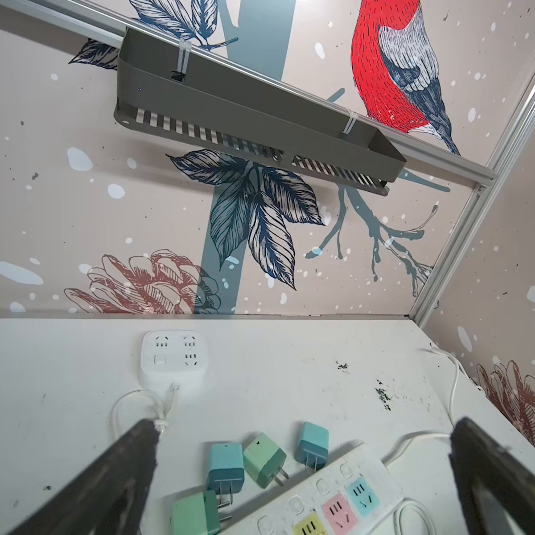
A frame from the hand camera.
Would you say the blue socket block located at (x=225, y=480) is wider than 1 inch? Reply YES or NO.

YES

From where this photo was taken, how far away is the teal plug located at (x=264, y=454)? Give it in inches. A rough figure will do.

15 inches

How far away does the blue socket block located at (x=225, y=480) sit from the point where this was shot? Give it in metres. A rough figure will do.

0.35 metres

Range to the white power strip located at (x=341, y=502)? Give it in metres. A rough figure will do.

0.36 metres

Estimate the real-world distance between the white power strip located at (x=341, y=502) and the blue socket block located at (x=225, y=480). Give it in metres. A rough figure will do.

0.14 metres

